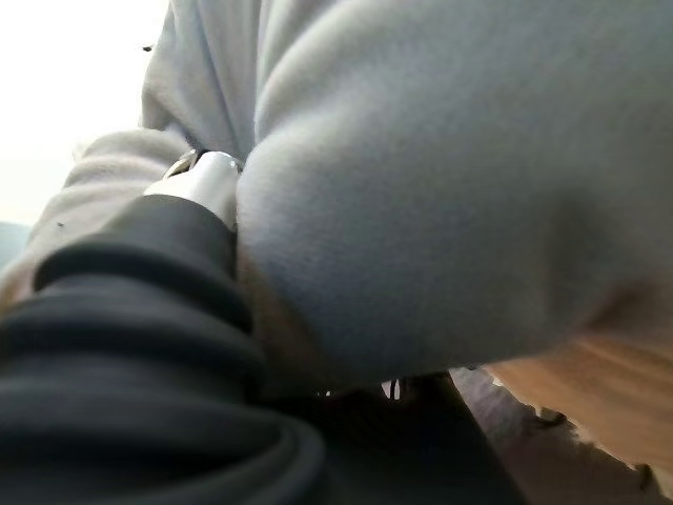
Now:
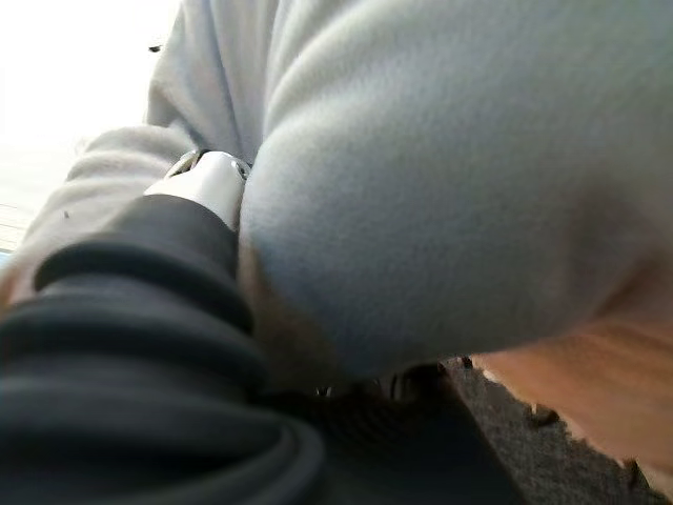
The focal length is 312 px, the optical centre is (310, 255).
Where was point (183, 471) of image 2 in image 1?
on the gripper
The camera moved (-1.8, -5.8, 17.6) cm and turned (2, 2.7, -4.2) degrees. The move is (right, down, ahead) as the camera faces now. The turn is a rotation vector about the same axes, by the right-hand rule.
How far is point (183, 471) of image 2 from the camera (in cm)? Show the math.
Match in image 1: it moves with the camera, so can't triangulate
Depth ≈ 4.5 cm
